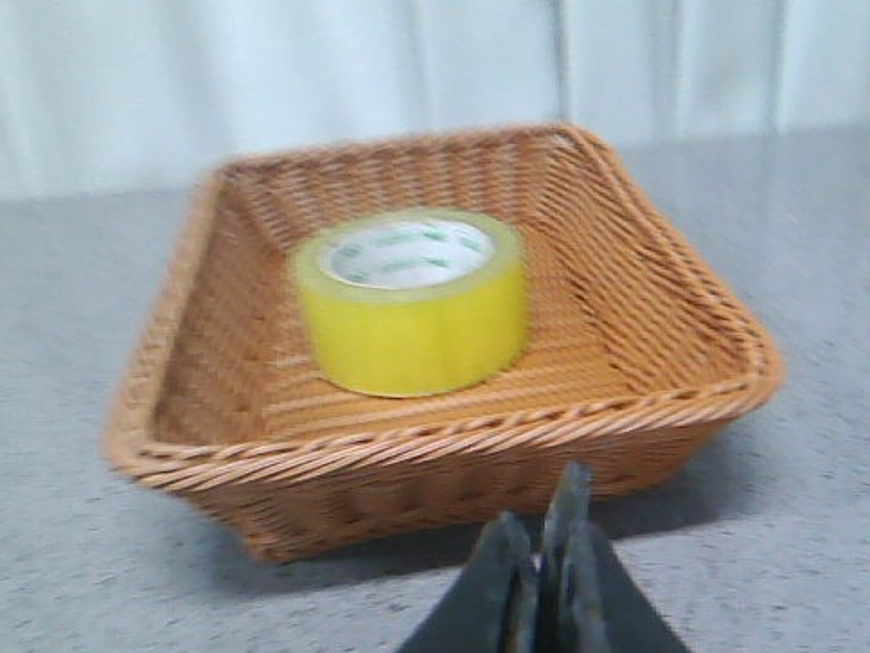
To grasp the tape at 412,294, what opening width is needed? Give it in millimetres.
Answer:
103
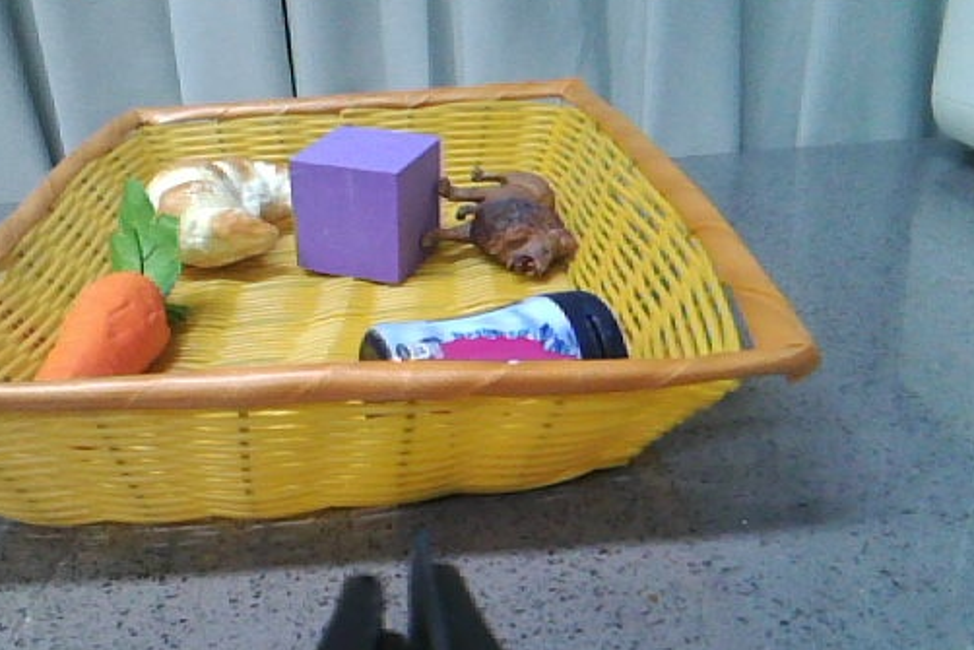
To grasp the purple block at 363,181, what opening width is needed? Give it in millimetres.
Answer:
75
